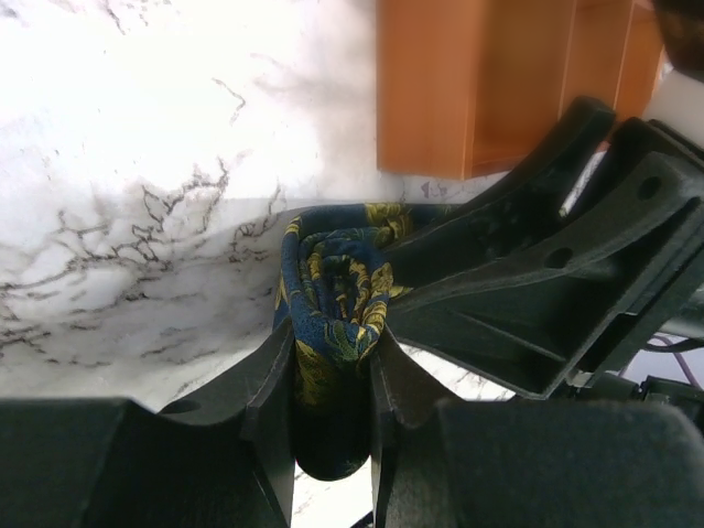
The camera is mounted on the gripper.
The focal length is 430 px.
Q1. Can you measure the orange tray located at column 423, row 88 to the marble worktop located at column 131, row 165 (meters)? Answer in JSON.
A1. {"result_m": 0.117}

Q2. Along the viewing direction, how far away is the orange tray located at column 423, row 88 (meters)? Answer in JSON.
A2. {"result_m": 0.180}

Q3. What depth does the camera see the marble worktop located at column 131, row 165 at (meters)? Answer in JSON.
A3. {"result_m": 0.136}

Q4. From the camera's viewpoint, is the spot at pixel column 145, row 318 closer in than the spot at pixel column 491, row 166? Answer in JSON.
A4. {"result": true}

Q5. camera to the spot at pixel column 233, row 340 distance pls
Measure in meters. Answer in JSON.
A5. {"result_m": 0.177}

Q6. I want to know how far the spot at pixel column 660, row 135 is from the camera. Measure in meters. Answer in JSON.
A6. {"result_m": 0.145}

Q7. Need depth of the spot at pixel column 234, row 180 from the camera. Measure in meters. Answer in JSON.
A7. {"result_m": 0.161}

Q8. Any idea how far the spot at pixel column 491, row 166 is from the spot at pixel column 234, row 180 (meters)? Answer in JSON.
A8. {"result_m": 0.110}

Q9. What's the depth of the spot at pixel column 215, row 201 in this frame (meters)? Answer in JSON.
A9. {"result_m": 0.158}

